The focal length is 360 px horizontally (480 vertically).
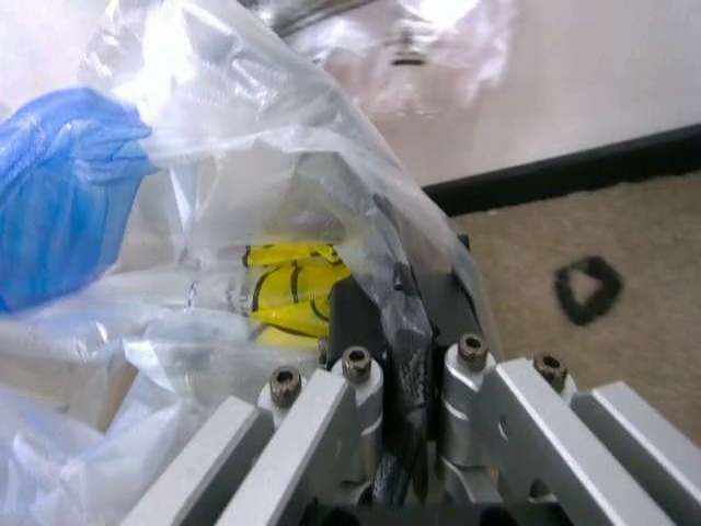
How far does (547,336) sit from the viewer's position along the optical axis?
0.41m

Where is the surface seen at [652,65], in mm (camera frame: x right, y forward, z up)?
(304, 353, 151)

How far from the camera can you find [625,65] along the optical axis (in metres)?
0.36

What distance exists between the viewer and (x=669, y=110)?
377 mm

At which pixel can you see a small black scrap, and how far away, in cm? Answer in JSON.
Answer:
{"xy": [588, 289], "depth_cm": 41.0}

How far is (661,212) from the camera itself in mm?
408

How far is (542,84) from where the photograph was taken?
0.39 metres

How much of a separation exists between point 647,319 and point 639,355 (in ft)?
0.11

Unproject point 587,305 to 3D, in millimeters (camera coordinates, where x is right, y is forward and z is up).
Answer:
(273, 403, -33)

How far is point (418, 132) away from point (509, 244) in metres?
0.17

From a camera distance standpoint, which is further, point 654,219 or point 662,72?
point 654,219

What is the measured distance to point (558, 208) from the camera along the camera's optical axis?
46.5cm

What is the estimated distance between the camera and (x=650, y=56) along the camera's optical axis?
348mm

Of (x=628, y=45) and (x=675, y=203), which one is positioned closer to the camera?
(x=628, y=45)

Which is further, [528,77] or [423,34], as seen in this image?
[528,77]

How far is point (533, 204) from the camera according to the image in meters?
0.48

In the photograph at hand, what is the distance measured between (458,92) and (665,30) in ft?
0.69

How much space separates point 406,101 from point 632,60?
23.0 centimetres
